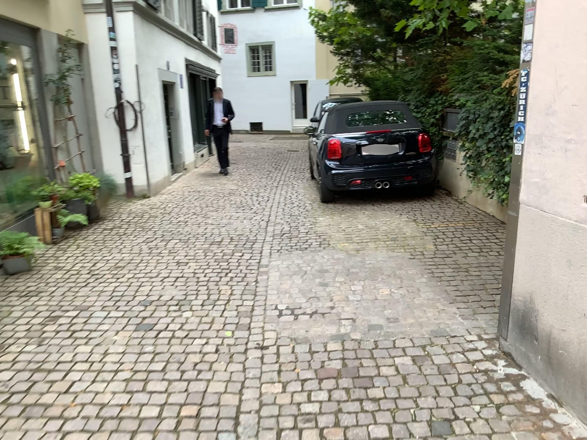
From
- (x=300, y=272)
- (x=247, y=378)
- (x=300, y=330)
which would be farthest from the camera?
(x=300, y=272)

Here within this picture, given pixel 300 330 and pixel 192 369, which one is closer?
pixel 192 369

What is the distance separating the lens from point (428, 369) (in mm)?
2652

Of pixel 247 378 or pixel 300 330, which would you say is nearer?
pixel 247 378

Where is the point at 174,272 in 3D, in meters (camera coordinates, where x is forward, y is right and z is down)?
(4.32, -1.01, 0.47)

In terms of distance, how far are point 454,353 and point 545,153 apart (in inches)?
47.7

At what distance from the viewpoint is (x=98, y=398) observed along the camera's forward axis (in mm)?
2482

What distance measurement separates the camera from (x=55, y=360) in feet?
9.36

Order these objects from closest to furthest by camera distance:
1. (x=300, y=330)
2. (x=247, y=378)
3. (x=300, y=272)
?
(x=247, y=378), (x=300, y=330), (x=300, y=272)

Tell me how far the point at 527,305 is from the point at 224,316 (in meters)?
1.93

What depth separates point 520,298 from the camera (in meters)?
2.58

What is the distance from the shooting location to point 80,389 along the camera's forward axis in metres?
2.56

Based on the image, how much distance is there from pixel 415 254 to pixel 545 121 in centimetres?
241

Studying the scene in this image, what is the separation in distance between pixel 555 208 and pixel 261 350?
5.82 ft

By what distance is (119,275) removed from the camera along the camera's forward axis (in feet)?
14.0

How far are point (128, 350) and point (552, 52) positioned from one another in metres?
2.79

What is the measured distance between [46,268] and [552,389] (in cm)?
409

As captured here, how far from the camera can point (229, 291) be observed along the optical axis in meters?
3.89

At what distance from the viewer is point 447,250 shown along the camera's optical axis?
4.65 m

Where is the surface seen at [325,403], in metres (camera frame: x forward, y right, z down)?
(2.41, 0.18, 0.91)

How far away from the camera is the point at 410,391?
8.08 ft

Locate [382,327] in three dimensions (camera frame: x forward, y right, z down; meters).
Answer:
(3.15, 0.61, 0.70)
